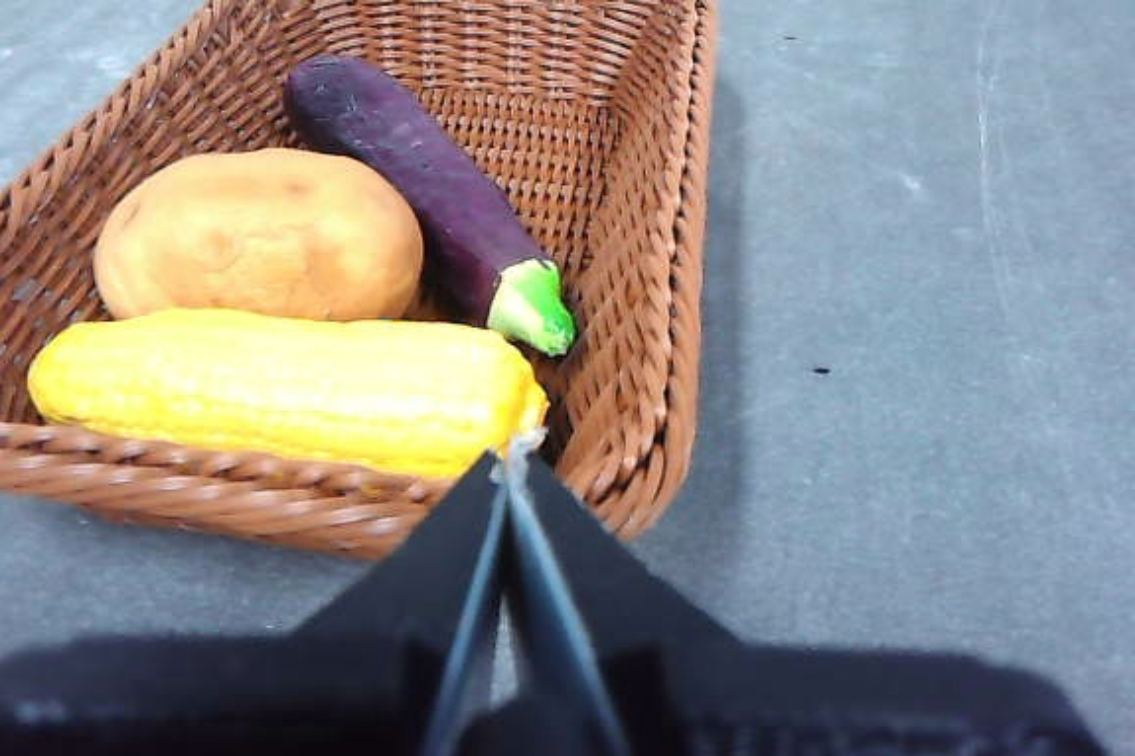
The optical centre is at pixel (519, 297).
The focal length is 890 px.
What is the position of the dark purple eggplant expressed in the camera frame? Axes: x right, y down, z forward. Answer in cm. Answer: [-6.0, -6.7, 31.2]
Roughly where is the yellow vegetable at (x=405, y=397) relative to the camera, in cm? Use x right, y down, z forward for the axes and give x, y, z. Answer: [-2.7, 2.4, 21.0]
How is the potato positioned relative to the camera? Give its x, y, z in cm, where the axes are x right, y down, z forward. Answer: [-6.1, -1.7, 23.4]
